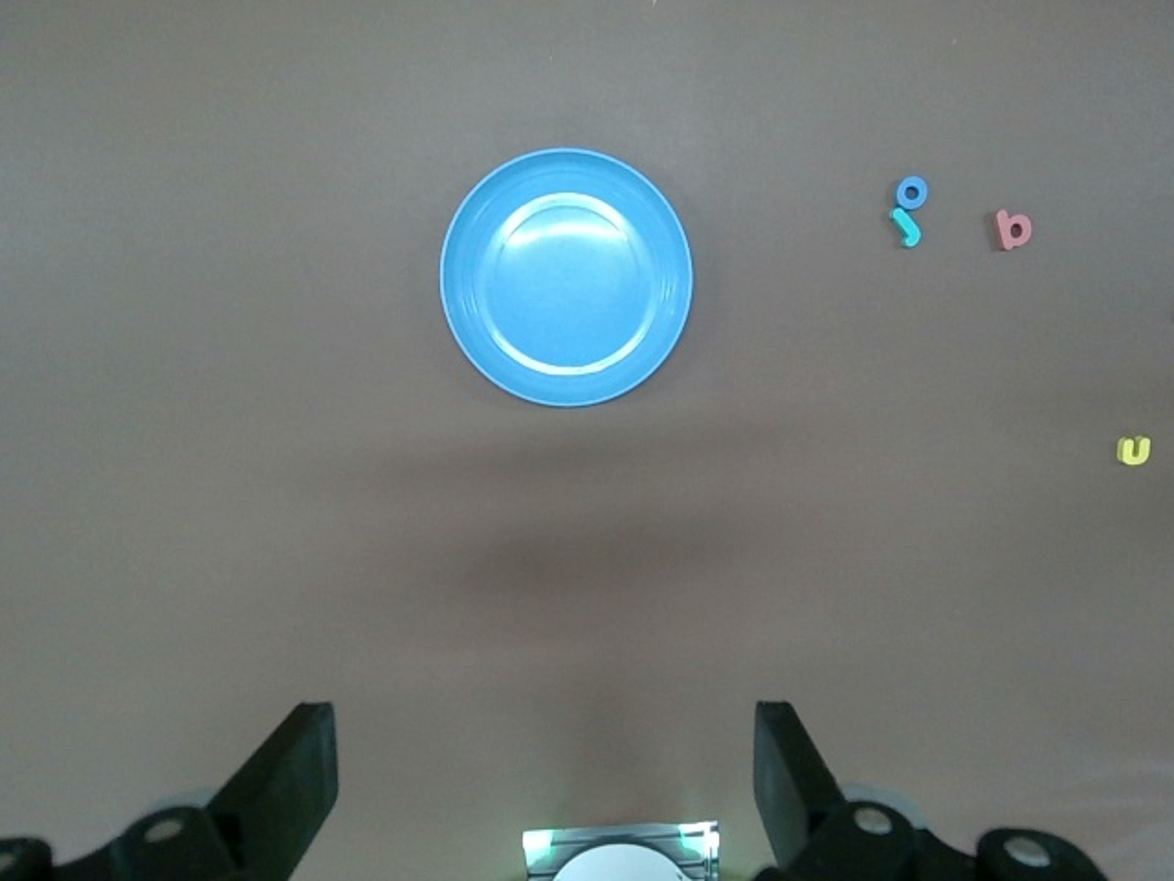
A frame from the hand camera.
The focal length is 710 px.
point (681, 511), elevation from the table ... 0.0 inches.
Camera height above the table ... 23.4 inches.
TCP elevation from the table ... 17.6 inches.
